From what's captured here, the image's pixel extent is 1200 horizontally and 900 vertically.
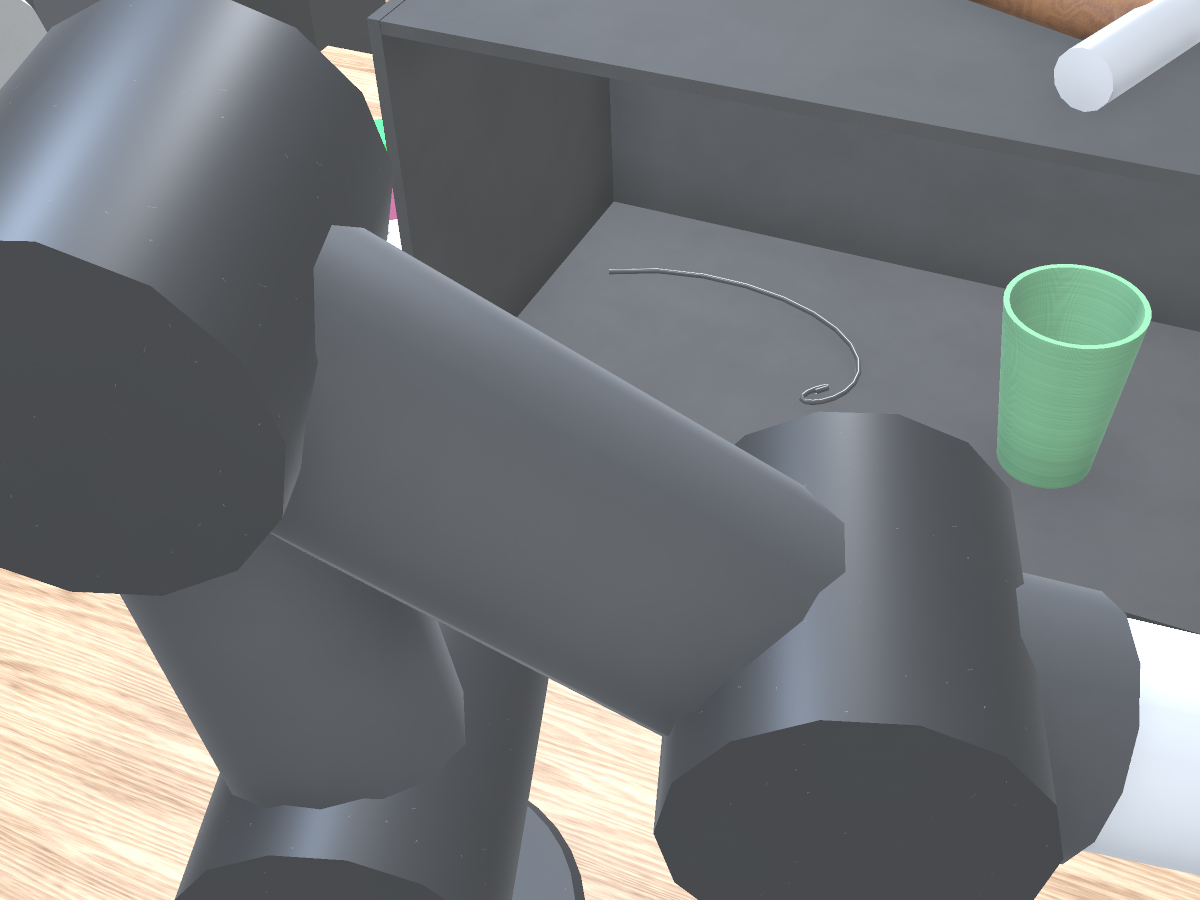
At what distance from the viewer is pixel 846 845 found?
0.399 meters

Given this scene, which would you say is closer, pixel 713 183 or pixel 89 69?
pixel 89 69

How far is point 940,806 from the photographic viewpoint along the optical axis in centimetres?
38.3

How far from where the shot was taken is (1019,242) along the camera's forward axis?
2.918ft

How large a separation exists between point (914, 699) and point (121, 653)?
0.479 meters

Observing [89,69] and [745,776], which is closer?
[89,69]

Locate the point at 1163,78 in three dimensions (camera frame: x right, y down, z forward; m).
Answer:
(0.235, -0.155, 0.618)

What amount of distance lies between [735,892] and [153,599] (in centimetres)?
18.2

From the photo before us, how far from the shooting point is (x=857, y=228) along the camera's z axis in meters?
0.933

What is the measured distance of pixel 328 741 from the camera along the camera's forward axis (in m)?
0.443

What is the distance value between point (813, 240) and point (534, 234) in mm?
185

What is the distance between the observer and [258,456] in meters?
0.336

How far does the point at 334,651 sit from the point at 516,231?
49.2 cm

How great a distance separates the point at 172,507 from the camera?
13.80 inches

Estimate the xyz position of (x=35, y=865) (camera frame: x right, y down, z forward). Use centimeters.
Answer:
(-24.4, 17.9, 64.0)

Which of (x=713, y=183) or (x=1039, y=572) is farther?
(x=713, y=183)

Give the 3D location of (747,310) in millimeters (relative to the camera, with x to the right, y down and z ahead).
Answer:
(90, -85, 907)

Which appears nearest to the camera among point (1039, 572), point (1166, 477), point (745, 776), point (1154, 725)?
point (745, 776)

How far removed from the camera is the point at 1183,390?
2.741 ft

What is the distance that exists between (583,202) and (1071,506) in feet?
1.213

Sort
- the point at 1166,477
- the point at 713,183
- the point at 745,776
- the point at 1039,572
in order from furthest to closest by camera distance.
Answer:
1. the point at 713,183
2. the point at 1166,477
3. the point at 1039,572
4. the point at 745,776

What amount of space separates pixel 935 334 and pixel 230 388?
0.628 m

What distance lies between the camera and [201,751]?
68.2 cm
